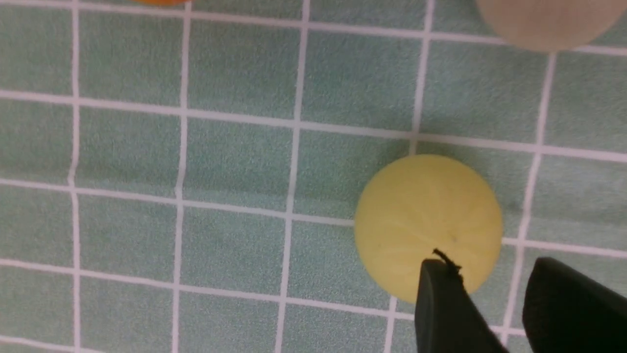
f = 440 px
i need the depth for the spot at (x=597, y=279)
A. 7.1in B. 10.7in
A.
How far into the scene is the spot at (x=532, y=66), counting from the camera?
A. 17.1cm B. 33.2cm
A.
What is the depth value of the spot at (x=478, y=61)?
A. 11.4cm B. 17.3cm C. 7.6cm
B.
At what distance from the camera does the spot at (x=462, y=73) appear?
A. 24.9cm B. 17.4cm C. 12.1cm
B.
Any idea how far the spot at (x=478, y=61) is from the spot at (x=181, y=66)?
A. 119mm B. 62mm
A.
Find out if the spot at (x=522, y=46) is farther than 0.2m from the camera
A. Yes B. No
B.
